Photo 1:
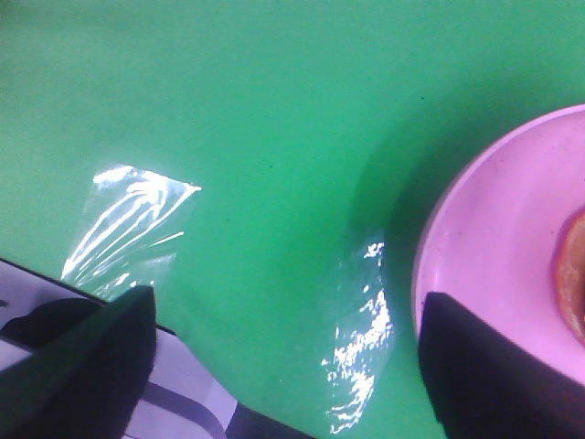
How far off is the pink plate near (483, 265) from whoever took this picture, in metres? 0.250
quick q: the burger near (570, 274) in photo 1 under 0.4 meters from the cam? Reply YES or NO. YES.
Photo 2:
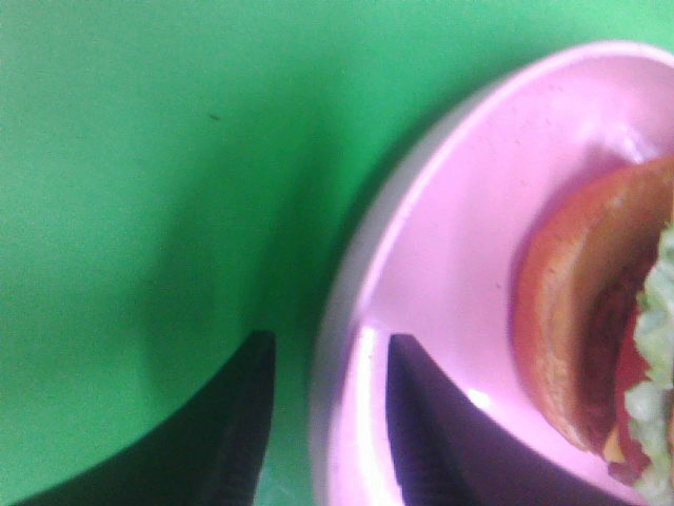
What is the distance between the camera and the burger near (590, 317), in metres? 0.147
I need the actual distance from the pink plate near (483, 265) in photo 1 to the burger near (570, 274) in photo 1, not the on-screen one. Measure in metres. 0.048
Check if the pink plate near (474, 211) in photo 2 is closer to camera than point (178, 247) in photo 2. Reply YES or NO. NO.
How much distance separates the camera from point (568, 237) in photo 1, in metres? 0.252
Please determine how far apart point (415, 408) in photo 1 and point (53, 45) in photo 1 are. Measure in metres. 0.274
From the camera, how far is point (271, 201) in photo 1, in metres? 0.247
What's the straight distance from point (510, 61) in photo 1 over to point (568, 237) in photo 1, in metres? 0.100
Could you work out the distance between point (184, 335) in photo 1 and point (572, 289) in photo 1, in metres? 0.213
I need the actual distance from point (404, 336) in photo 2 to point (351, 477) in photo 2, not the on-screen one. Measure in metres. 0.047
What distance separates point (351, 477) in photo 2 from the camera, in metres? 0.138
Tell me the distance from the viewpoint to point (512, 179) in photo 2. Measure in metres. 0.147
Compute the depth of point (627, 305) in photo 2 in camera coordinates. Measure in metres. 0.146
